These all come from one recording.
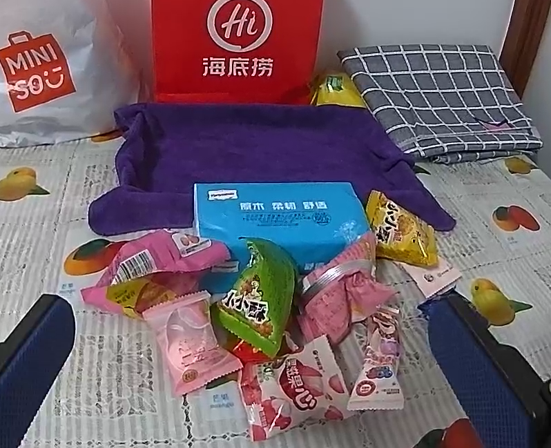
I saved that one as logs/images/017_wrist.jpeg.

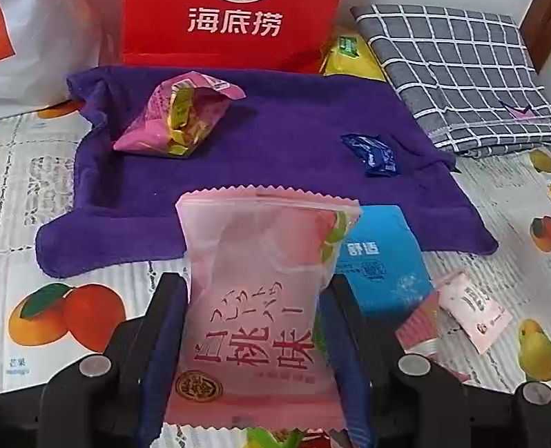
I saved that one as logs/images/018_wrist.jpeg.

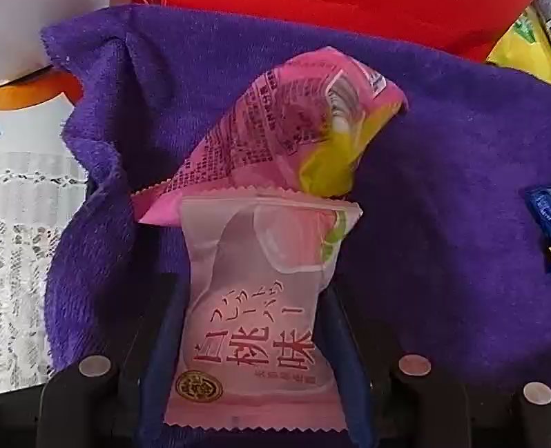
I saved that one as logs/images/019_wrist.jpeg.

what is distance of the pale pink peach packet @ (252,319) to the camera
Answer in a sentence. The pale pink peach packet @ (252,319) has a depth from the camera of 107 mm.
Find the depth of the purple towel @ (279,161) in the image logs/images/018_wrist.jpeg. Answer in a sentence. The depth at the purple towel @ (279,161) in the image logs/images/018_wrist.jpeg is 396 mm.
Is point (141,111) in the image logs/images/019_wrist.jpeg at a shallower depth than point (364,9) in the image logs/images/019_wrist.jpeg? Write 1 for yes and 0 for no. 1
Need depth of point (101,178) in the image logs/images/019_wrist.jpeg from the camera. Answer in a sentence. The camera is separated from point (101,178) in the image logs/images/019_wrist.jpeg by 137 mm.
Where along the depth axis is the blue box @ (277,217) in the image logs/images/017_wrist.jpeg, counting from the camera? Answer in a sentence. The estimated depth of the blue box @ (277,217) in the image logs/images/017_wrist.jpeg from the camera is 365 mm.
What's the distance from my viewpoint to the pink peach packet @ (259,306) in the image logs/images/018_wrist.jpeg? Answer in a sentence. The z-distance from the camera to the pink peach packet @ (259,306) in the image logs/images/018_wrist.jpeg is 107 mm.
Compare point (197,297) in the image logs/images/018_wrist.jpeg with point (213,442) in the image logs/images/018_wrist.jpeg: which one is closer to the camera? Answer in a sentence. Depth-wise, of point (197,297) in the image logs/images/018_wrist.jpeg and point (213,442) in the image logs/images/018_wrist.jpeg, the nearer is point (197,297) in the image logs/images/018_wrist.jpeg.
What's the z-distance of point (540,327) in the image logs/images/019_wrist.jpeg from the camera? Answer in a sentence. Point (540,327) in the image logs/images/019_wrist.jpeg sits 206 mm from the camera.
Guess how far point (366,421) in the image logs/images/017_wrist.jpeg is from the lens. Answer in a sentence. Point (366,421) in the image logs/images/017_wrist.jpeg appears at a camera distance of 290 mm.
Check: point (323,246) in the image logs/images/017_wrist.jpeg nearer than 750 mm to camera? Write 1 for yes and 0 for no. 1
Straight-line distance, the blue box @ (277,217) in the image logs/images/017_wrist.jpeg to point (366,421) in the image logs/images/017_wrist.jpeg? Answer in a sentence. The distance of the blue box @ (277,217) in the image logs/images/017_wrist.jpeg from point (366,421) in the image logs/images/017_wrist.jpeg is about 185 mm.
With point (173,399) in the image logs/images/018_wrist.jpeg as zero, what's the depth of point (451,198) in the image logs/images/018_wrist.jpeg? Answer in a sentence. The camera's distance to point (451,198) in the image logs/images/018_wrist.jpeg is greater than its distance to point (173,399) in the image logs/images/018_wrist.jpeg by 277 mm.
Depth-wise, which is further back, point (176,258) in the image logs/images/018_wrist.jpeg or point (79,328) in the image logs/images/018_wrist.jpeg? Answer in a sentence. Looking at point (176,258) in the image logs/images/018_wrist.jpeg and point (79,328) in the image logs/images/018_wrist.jpeg, the one further back is point (176,258) in the image logs/images/018_wrist.jpeg.
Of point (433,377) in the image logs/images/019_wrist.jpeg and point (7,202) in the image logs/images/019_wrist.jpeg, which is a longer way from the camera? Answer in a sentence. Given point (433,377) in the image logs/images/019_wrist.jpeg and point (7,202) in the image logs/images/019_wrist.jpeg, the farther one from the lens is point (7,202) in the image logs/images/019_wrist.jpeg.
